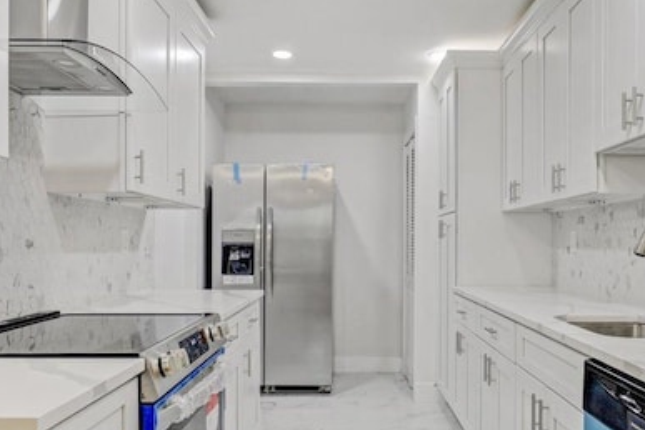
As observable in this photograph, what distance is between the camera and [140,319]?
7.09 ft

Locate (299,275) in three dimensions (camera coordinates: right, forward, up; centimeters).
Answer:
(-18, 469, -49)

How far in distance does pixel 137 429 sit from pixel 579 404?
1.21 metres

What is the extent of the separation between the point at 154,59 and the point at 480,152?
2.12 metres

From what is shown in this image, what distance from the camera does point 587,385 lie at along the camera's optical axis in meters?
1.54

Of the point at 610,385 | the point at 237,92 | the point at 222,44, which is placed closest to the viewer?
the point at 610,385

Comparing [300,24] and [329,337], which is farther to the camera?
[329,337]

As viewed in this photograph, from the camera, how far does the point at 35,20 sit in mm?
1891

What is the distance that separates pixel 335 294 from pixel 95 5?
351 cm

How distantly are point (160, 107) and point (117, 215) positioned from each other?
88 cm

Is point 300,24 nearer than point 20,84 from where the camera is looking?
No

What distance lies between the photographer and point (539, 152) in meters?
3.07

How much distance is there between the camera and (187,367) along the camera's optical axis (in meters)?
1.70

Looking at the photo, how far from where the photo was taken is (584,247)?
3.17 m

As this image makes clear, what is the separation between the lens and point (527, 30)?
3.25 metres

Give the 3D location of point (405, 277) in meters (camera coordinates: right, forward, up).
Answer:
(0.73, 5.07, -0.55)

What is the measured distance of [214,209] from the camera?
15.6 feet

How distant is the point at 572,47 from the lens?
261 cm

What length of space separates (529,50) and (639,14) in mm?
1261

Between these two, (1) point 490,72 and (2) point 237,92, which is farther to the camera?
(2) point 237,92

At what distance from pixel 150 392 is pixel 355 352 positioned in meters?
4.10

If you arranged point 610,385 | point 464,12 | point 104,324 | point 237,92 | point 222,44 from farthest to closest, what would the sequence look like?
point 237,92
point 222,44
point 464,12
point 104,324
point 610,385

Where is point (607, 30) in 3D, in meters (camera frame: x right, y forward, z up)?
(1.11, 2.27, 0.71)
